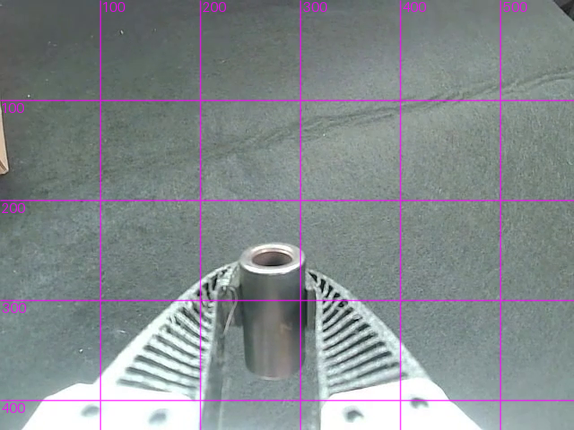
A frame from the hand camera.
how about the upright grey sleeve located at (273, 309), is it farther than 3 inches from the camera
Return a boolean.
True

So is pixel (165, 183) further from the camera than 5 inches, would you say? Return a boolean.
True

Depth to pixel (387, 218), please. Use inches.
About 11.6 inches

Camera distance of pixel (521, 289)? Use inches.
About 11.0 inches

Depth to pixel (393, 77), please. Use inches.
About 14.6 inches

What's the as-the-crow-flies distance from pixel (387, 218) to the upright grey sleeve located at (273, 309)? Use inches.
About 7.6 inches

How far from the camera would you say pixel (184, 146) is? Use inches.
About 11.9 inches

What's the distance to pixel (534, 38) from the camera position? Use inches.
About 16.9 inches

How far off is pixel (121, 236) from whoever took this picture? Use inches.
About 10.2 inches

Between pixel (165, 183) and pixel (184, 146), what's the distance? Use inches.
About 1.4 inches

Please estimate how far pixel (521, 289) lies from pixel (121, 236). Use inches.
About 10.5 inches

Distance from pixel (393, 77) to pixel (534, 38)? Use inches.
About 7.3 inches

